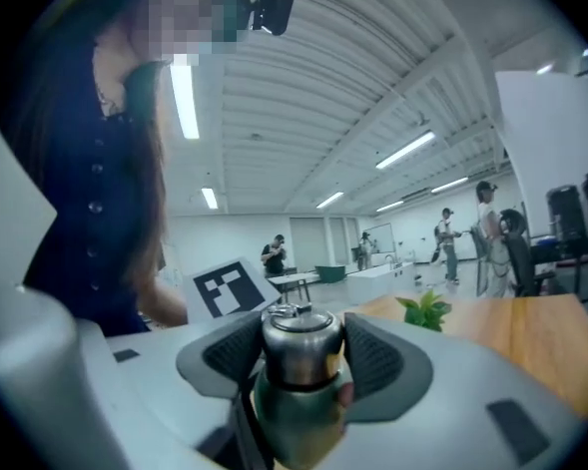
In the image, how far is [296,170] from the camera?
328.7cm

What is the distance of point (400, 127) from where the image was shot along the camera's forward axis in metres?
1.97

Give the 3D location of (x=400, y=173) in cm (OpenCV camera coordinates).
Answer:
(270.3, -160.6, 317.1)

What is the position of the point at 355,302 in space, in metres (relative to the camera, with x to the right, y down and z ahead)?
(1.334, 1.480, 2.938)

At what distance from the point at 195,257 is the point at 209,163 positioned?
2.99 meters

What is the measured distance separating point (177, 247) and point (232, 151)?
139.39 inches

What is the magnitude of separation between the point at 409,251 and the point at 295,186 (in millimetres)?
4609

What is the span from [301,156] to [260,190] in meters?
1.60

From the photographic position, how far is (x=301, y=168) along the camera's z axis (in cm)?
324.4

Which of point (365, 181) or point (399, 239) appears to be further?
point (399, 239)

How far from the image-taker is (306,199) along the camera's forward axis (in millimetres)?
4786

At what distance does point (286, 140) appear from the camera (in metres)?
2.35

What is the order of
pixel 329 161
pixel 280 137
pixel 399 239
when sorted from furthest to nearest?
1. pixel 399 239
2. pixel 329 161
3. pixel 280 137

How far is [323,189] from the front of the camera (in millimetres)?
4246

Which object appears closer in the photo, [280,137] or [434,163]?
[280,137]

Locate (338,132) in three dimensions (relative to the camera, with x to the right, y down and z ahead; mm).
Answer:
(750, -1777, 2236)

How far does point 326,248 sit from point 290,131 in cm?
419.9

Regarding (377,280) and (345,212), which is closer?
(377,280)

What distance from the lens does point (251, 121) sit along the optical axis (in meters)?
1.86

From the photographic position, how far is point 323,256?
5.42 meters

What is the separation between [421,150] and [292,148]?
2.93 meters

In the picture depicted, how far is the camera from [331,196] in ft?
14.71

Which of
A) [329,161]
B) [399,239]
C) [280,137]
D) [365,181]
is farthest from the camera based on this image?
[399,239]
